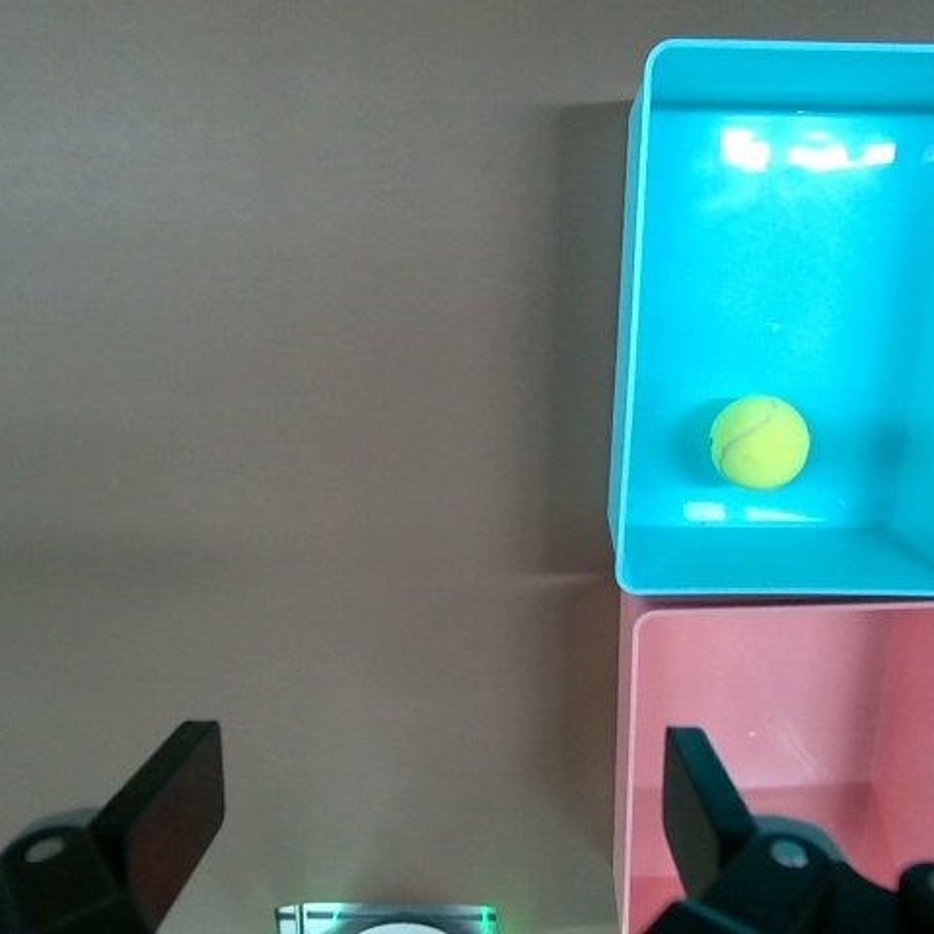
Operator: Along the gripper's forward direction, how far do the fingertips have left to the yellow-green tennis ball seen at 759,436, in millimetres? A rough figure will do. Number only.
Robot: 342
Operator: Compute the x-y correction (gripper frame, no approach) needed to point the gripper at the yellow-green tennis ball seen at 759,436. [millimetres] A rough figure will do. Number only. Positive means right and up.
Robot: 187, 42
